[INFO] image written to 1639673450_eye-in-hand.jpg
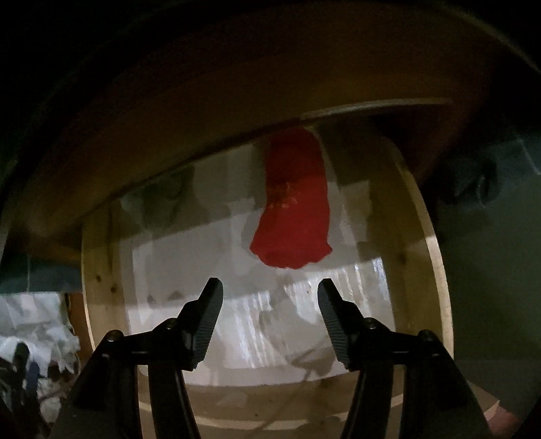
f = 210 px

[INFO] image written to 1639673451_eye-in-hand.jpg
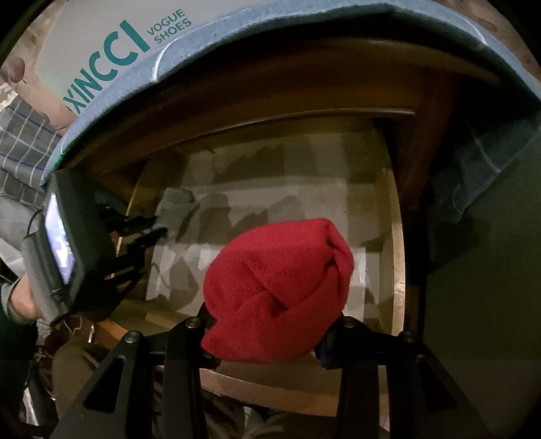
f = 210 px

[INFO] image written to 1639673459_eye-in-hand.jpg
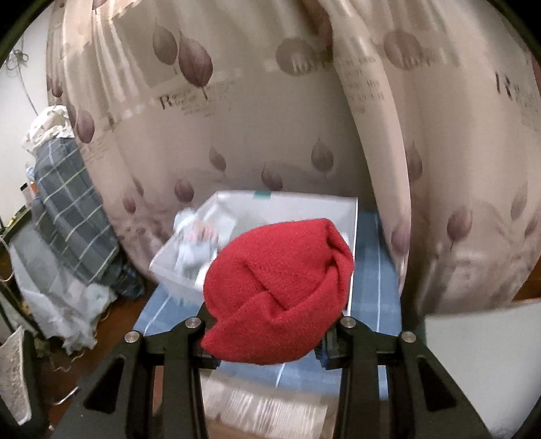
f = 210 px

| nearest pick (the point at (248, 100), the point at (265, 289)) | the point at (265, 289) |
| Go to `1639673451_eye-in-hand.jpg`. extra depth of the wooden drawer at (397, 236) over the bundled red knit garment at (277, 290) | 3.4 inches |
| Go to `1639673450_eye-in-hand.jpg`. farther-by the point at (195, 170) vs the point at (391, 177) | 3.4 inches |
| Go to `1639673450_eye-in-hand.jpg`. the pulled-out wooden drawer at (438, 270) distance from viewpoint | 4.4 inches |
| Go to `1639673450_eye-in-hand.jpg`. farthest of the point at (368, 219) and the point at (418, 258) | the point at (368, 219) |
